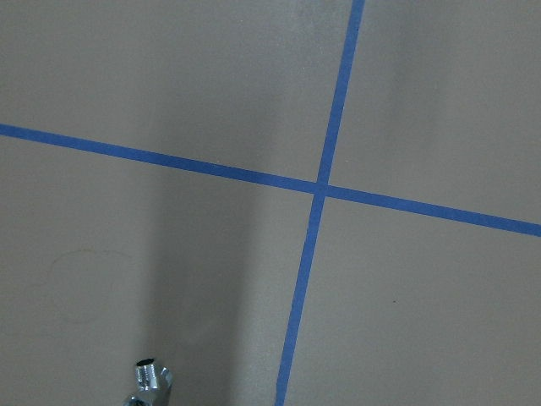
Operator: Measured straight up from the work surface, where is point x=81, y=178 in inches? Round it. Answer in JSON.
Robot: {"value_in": 0}
